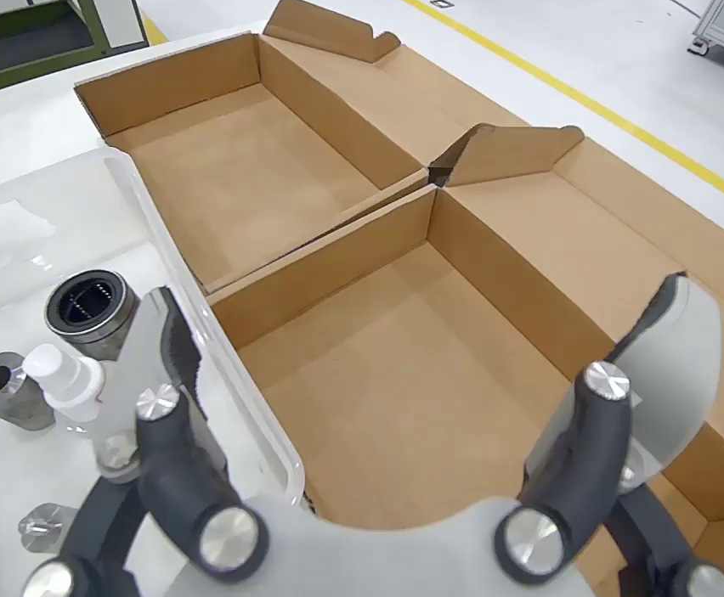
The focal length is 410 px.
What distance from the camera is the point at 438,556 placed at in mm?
59

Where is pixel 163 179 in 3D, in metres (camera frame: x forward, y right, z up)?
(0.436, -0.212, 0.126)

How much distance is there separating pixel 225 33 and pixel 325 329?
54.3cm

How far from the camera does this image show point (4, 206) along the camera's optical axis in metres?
0.30

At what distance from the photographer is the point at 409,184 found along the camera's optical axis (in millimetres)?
345

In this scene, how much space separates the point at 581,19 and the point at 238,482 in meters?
3.15

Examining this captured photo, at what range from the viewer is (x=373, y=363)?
33.2 centimetres

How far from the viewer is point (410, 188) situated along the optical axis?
1.141 feet

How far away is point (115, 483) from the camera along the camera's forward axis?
0.288 feet

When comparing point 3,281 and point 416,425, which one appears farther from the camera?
point 3,281

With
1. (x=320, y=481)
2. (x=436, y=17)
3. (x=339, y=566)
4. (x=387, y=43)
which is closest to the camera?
(x=339, y=566)

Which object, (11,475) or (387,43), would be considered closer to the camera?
(11,475)

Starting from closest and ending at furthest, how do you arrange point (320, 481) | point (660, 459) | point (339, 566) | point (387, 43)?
1. point (339, 566)
2. point (660, 459)
3. point (320, 481)
4. point (387, 43)

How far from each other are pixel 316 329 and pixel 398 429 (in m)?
0.10

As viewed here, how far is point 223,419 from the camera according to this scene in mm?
315

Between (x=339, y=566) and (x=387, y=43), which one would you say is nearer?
(x=339, y=566)

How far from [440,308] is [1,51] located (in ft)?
3.93

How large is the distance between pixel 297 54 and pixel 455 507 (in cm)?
49.8

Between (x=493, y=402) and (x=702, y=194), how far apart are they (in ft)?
5.52

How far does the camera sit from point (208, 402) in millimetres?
321

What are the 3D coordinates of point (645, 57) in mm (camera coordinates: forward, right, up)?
(2040, 1634, 1396)

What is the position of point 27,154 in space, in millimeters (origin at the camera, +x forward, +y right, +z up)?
(462, -379, 162)

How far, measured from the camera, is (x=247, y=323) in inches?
12.68
